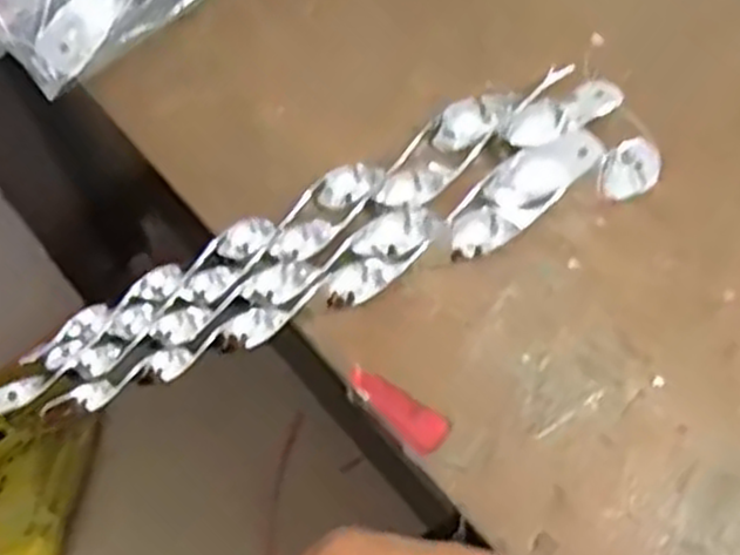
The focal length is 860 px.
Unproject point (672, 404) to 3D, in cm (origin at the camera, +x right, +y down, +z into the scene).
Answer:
(12.7, 5.3, 36.3)

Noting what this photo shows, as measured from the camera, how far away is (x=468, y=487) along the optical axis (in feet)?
1.14

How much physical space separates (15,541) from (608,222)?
0.88 m

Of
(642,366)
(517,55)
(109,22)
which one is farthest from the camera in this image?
(517,55)

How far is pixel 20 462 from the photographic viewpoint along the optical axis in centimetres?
104.1

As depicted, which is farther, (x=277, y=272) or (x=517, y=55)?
(x=517, y=55)

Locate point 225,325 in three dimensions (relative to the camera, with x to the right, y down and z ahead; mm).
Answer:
(-62, 21, 370)

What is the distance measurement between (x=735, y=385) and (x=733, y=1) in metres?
0.25

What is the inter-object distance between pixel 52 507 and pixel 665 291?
87.2 centimetres

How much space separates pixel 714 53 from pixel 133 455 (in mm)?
835

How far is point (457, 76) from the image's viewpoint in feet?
1.52

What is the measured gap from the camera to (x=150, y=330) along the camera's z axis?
373 millimetres

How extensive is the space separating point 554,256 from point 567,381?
0.06 m

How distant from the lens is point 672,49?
1.561ft

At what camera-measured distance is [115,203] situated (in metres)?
1.00

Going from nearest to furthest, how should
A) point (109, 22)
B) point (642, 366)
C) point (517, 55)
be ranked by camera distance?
point (642, 366) → point (109, 22) → point (517, 55)

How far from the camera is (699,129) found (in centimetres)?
44.7

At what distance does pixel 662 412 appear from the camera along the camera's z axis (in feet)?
1.19

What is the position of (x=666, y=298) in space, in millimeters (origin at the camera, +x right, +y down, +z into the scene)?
(134, 10, 389)

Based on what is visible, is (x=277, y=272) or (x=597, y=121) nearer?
(x=277, y=272)

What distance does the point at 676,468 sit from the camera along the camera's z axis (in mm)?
351

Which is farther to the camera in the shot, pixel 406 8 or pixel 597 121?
pixel 406 8
